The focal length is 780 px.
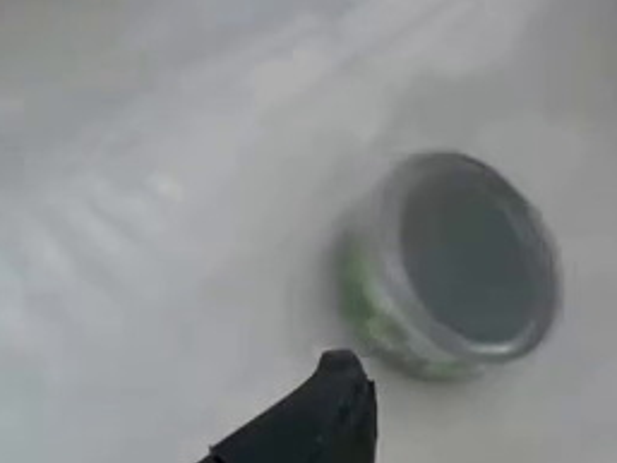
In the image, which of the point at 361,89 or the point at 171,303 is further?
the point at 361,89

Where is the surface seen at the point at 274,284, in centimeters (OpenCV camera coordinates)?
(-1.1, 2.0, 29.2)

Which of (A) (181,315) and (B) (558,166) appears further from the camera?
(B) (558,166)

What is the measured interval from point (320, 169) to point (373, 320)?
6.9cm

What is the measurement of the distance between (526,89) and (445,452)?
0.21 metres

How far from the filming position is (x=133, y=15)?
0.31m

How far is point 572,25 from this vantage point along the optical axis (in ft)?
1.50

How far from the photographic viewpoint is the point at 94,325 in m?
0.26

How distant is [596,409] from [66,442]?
0.741ft

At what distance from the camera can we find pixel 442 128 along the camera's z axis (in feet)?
1.21

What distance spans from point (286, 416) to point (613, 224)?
357mm

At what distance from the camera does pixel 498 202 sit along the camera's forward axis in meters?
0.31

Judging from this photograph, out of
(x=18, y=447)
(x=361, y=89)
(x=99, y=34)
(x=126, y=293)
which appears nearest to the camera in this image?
(x=18, y=447)

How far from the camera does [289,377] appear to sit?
279mm

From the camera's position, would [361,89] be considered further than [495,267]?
Yes

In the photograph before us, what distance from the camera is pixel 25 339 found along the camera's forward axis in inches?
9.68

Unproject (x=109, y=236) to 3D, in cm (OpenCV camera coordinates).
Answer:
(-6.3, 0.2, 27.1)

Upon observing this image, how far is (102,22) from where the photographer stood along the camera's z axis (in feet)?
1.00

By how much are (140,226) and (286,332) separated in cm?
6.2

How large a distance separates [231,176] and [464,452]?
0.457ft

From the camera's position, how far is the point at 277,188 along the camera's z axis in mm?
310

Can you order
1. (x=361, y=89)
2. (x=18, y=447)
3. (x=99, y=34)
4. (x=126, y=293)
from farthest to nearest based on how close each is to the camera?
(x=361, y=89), (x=99, y=34), (x=126, y=293), (x=18, y=447)

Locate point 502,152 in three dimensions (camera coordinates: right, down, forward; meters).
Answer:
(0.098, -0.040, 0.381)
